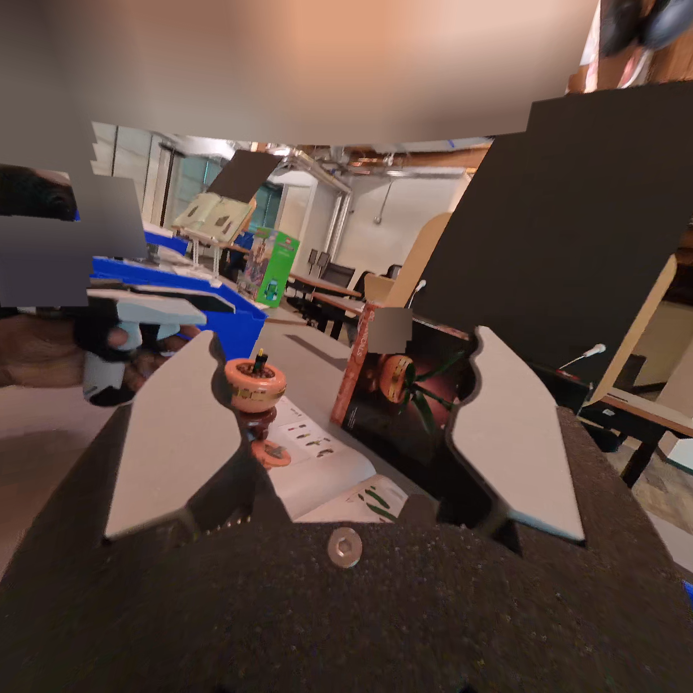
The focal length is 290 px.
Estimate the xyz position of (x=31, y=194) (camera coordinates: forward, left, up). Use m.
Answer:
(0.206, 0.223, 0.108)

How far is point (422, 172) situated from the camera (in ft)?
15.545

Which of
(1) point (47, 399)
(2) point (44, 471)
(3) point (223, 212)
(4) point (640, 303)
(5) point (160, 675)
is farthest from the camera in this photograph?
(3) point (223, 212)

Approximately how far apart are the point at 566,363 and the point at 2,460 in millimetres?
573

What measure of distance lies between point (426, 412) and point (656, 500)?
10.107 ft

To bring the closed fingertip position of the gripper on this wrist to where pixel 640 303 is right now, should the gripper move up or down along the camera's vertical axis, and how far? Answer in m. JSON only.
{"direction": "up", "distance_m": 0.040}

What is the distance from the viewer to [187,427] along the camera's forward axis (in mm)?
75

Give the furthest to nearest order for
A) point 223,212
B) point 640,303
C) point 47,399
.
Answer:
point 223,212 > point 640,303 > point 47,399

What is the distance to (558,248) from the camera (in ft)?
1.319

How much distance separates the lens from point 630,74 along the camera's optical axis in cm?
219.6

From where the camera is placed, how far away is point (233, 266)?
439.1 cm

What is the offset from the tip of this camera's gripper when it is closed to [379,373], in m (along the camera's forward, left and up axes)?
(0.254, -0.046, -0.047)

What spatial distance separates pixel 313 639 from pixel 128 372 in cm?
28.2

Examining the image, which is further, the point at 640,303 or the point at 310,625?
the point at 640,303

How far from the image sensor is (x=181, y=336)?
27.5cm

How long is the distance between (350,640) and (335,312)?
8.151 ft

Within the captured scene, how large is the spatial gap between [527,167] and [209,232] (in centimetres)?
108.5

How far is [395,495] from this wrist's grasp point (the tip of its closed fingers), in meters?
0.266

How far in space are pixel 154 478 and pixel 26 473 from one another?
27.5 cm

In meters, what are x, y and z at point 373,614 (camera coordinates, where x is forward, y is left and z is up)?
(0.042, -0.004, -0.039)

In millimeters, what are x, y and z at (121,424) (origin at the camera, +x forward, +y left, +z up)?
(76, 59, -20)

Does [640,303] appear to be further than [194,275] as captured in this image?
No

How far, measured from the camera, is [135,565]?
0.050 metres

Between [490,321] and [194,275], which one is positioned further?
[194,275]

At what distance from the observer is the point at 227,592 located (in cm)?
4.4

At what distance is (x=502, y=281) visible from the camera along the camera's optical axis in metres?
0.432

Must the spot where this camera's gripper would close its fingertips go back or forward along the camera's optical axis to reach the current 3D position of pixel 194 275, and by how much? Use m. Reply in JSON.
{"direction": "forward", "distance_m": 1.041}
